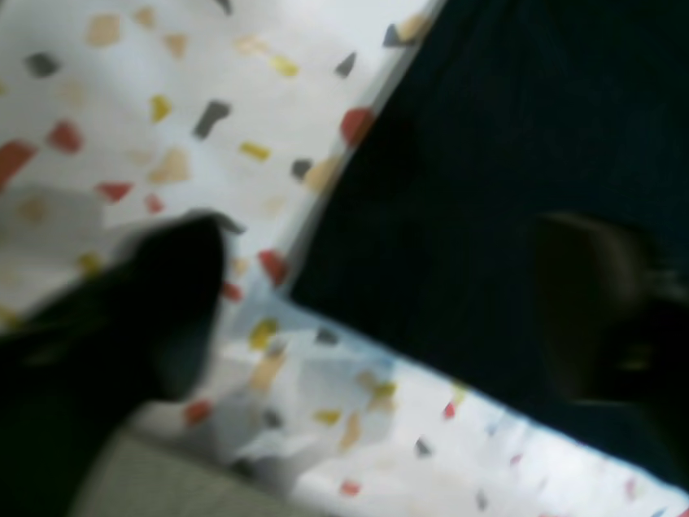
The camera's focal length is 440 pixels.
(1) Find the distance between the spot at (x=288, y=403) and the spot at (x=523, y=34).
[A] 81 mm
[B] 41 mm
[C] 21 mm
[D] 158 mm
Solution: [D] 158 mm
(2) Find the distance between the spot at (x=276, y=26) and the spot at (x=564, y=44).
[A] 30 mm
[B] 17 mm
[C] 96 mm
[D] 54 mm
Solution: [C] 96 mm
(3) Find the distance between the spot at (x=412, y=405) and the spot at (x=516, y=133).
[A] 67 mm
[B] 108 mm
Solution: [B] 108 mm
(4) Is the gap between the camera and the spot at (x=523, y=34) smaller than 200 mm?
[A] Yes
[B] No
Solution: [A] Yes
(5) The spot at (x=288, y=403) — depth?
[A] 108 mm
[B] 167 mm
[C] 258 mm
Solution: [B] 167 mm
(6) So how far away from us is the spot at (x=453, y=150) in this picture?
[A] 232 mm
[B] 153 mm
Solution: [B] 153 mm
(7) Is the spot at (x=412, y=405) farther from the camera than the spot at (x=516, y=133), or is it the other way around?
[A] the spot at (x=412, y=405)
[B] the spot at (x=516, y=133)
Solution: [A] the spot at (x=412, y=405)
